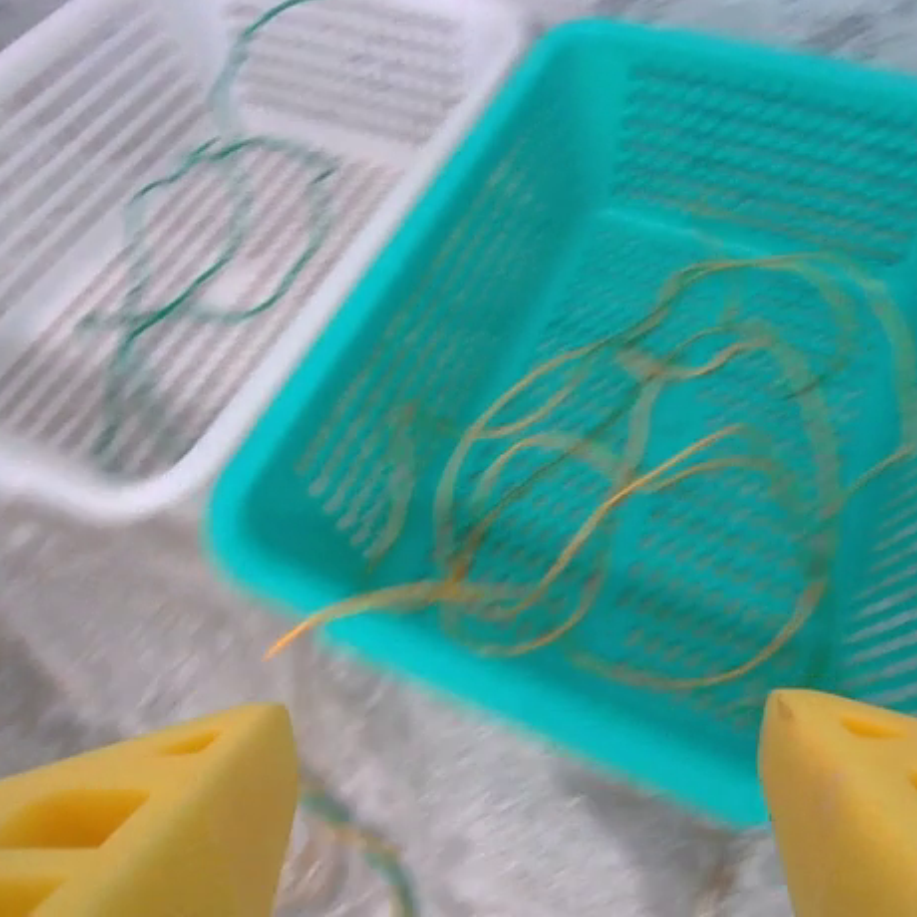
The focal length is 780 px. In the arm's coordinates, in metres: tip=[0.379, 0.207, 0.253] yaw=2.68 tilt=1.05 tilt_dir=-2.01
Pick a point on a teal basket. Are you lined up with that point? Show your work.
Teal basket: at (638, 154)
Going straight down, the gripper lands at: (557, 897)
Gap right in the image ≈ 0.065 m
Gap up in the image ≈ 0.366 m
Image right, in the arm's axes = (cos(yaw), sin(yaw)) = (cos(2.68), sin(2.68)) = (-0.895, 0.445)
Image up, in the arm's axes = (-sin(yaw), cos(yaw)) = (-0.445, -0.895)
Move = gap right × image right + gap up × image up = 0.065 × (-0.895, 0.445) + 0.366 × (-0.445, -0.895) = (-0.221, -0.299) m
Target = tip + move = (0.379, 0.207) + (-0.221, -0.299) = (0.158, -0.092) m
Distance to move = √((-0.221)² + (-0.299)²) = 0.372 m
Lined up (within 0.02 m)? 0.372 ≥ 0.02, so no
